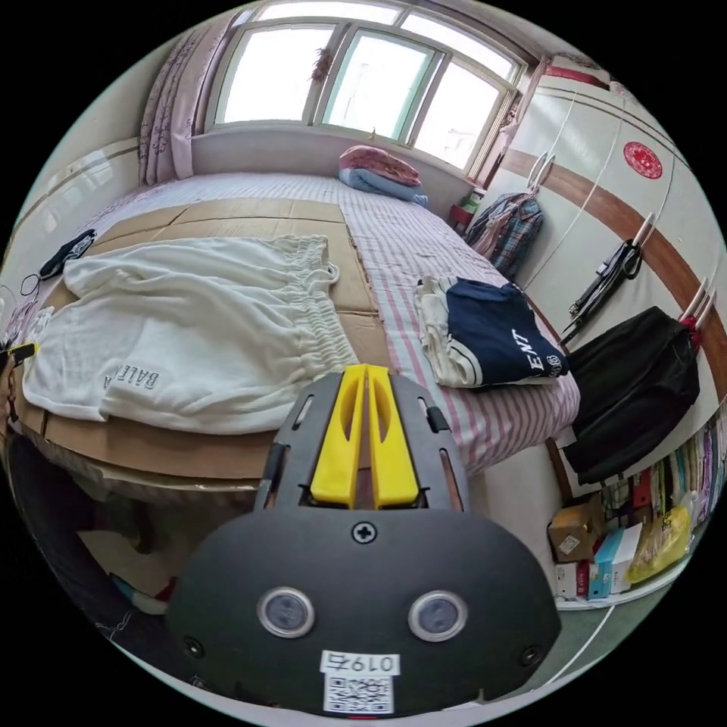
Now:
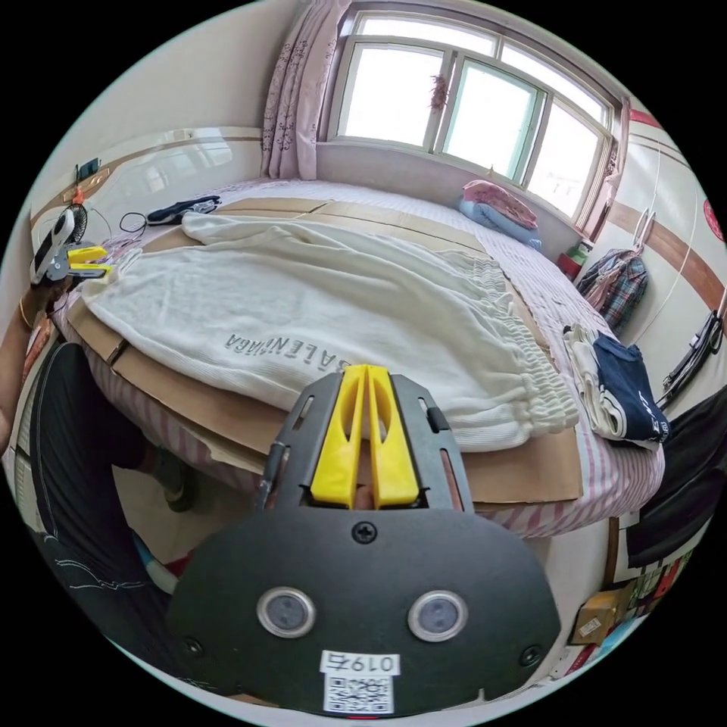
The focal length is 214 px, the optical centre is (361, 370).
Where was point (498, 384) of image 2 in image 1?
[282, 369]
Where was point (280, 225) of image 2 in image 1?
[123, 266]
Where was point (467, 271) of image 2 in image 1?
[291, 255]
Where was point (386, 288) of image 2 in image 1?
[194, 306]
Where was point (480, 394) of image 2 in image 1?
[264, 382]
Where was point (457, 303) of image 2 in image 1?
[244, 303]
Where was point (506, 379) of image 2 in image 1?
[288, 363]
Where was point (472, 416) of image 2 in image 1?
[251, 403]
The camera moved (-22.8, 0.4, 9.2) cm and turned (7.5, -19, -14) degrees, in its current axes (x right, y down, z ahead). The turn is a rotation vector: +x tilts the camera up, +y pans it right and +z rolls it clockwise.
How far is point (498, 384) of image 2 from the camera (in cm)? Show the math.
Same point in image 1: (282, 369)
Lens distortion: too large to triangulate
Estimated depth ≈ 29.4 cm
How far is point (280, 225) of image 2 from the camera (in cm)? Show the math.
Same point in image 1: (123, 266)
Lens distortion: too large to triangulate
Estimated depth ≈ 45.3 cm
